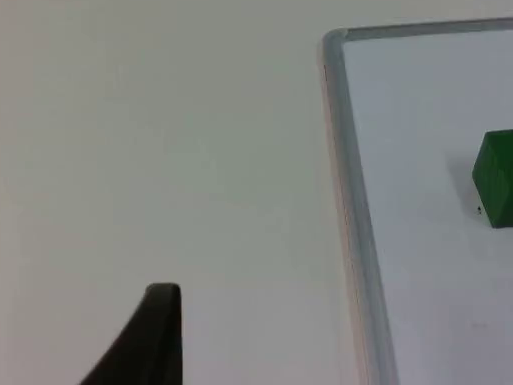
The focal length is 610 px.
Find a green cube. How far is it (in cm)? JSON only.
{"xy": [495, 177], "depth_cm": 41.1}
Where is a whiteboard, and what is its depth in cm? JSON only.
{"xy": [433, 236], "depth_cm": 43.0}
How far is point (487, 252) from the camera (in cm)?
41.8
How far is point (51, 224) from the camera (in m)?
0.469
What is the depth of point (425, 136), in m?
0.487
